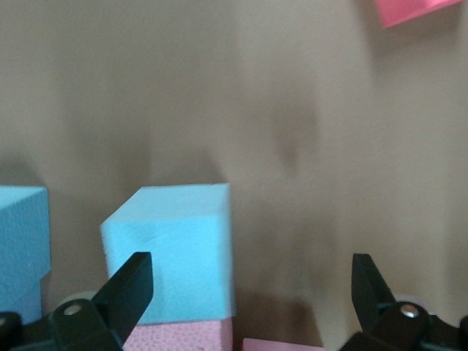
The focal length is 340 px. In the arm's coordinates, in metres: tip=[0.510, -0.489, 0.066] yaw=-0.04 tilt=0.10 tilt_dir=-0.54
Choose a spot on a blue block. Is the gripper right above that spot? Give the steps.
Blue block: at (20, 239)
Going straight down, the gripper lands at: (250, 219)
Offset right in the picture ~ -0.136 m
Offset up in the picture ~ 0.004 m
Picture right, in the arm's axes = (cos(yaw), sin(yaw)) = (cos(-0.04), sin(-0.04)) = (0.999, -0.040)
Picture up, in the arm's axes = (-sin(yaw), cos(yaw)) = (0.040, 0.999)
Move = offset right * picture right + offset up * picture up = -0.136 * (0.999, -0.040) + 0.004 * (0.040, 0.999) = (-0.136, 0.009) m
Target = tip + move = (0.510, -0.489) + (-0.136, 0.009) = (0.374, -0.480) m
Distance to move = sqrt((-0.136)**2 + 0.009**2) = 0.136 m
Lined up (within 0.02 m)? 0.136 >= 0.02, so no
